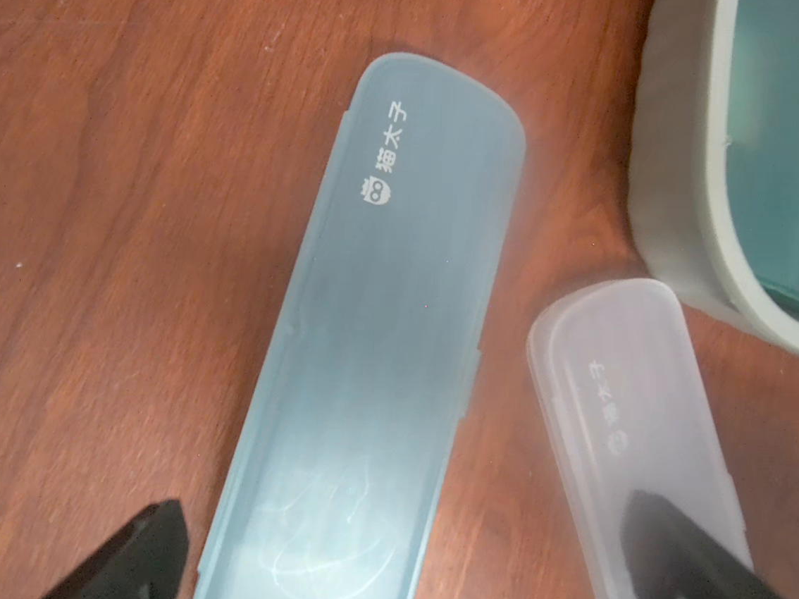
Which way is the translucent blue pencil case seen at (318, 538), left or right of the gripper jaws? left
Would the hand remain short of the translucent blue pencil case following a 70 mm forward move along its axis? Write 1 for yes and 0 for no. 0
